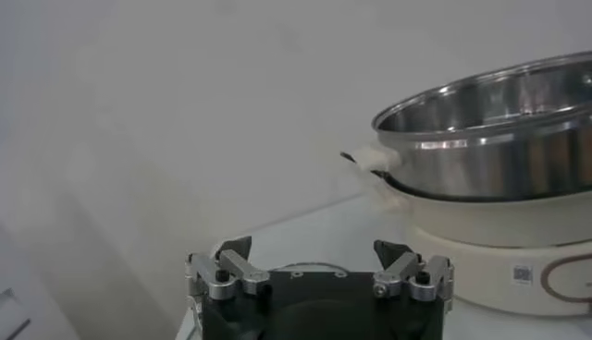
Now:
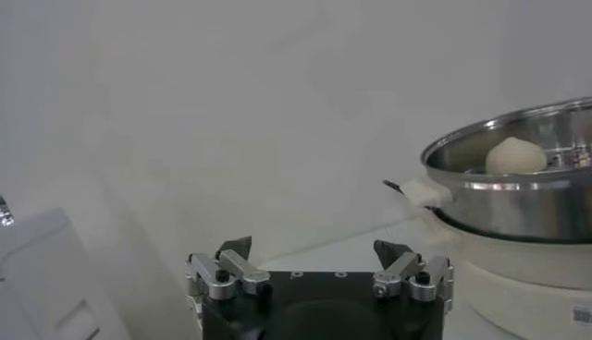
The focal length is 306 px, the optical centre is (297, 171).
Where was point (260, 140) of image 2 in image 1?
[210, 111]
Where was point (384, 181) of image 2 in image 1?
[341, 154]
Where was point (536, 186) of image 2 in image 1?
[483, 141]
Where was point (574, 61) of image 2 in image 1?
[525, 32]
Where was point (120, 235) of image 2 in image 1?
[56, 217]
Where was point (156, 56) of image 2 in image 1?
[85, 13]
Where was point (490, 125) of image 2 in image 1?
[444, 91]
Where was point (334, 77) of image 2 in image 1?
[288, 42]
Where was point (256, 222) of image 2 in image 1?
[209, 199]
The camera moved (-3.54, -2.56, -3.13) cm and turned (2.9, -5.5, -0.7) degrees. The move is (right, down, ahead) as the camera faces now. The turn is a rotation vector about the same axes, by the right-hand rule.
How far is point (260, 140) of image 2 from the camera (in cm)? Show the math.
In image 1: (210, 111)
Lens distortion: small
Corrected for the turn = (210, 111) rotated by (-2.9, 5.5, 0.7) degrees = (242, 127)
Parallax in x = 242 - 260 = -18 px
Pixels from centre = 242 - 297 = -55 px
Depth = (focal length * move right - pixels from centre * move ahead) / parallax = (306 * (-3.54) - (-55) * (-3.13)) / (-18) = (-1083.24 - 172.15) / (-18) = -1255.39 / (-18) = 69.7 cm
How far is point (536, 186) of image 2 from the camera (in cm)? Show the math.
In image 1: (483, 141)
Lens distortion: small
Corrected for the turn = (483, 141) rotated by (-2.9, 5.5, 0.7) degrees = (525, 158)
Parallax in y = 158 - 186 = -28 px
Pixels from centre = 158 - 171 = -13 px
Depth = (focal length * move down - pixels from centre * move ahead) / parallax = (306 * (-2.56) - (-13) * (-3.13)) / (-28) = (-783.36 - 40.69) / (-28) = -824.05 / (-28) = 29.4 cm
